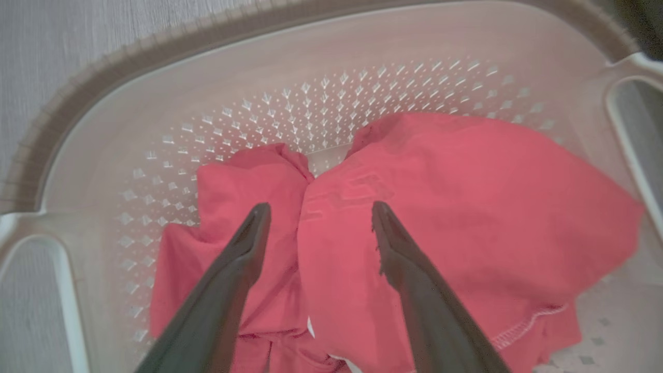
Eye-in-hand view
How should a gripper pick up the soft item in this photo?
Pinch a raised fold of the fabric gently and lift it straight up.
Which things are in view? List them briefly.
Red cloth, a plastic laundry basket, dark gripper fingers, grey floor
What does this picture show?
Two dark gripper fingers reach over crumpled red fabric lying in a pale plastic basket with a perforated side.
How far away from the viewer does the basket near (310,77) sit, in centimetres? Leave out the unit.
16.5
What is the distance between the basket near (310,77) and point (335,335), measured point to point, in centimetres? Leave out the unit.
15.7
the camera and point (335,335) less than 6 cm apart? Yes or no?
No.
